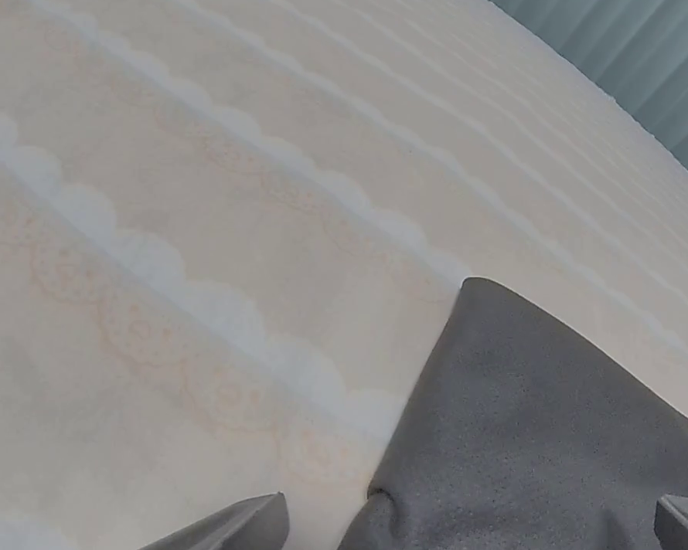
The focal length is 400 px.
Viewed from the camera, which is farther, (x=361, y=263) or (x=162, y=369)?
(x=361, y=263)

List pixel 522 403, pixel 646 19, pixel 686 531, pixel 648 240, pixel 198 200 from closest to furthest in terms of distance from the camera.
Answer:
pixel 686 531
pixel 522 403
pixel 198 200
pixel 648 240
pixel 646 19

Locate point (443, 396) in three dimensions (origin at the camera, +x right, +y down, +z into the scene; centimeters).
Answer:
(2.8, 3.6, 11.2)

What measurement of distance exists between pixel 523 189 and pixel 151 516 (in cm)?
25.6

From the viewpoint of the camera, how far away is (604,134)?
1.680 ft

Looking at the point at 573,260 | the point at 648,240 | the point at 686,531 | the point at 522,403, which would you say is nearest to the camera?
the point at 686,531

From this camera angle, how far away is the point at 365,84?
0.811ft

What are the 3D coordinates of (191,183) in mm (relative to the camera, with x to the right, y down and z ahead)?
(-55, -32, 145)

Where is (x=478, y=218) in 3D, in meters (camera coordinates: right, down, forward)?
(0.068, -0.030, 0.199)

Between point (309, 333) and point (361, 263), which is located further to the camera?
point (361, 263)

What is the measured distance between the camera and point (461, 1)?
0.716 metres

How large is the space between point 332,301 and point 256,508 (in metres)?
0.069

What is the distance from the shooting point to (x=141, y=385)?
0.319 feet

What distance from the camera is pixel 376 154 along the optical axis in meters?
0.200

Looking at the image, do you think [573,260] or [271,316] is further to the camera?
[573,260]

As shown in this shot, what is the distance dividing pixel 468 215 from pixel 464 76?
0.731 ft

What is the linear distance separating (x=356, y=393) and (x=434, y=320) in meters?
0.045

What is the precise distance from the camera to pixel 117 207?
128 mm

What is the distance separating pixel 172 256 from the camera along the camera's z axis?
0.407ft

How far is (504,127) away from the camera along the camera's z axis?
0.304 meters

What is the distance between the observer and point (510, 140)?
0.289 meters

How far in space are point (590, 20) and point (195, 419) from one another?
5.268 ft

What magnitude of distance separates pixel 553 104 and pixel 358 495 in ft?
1.740
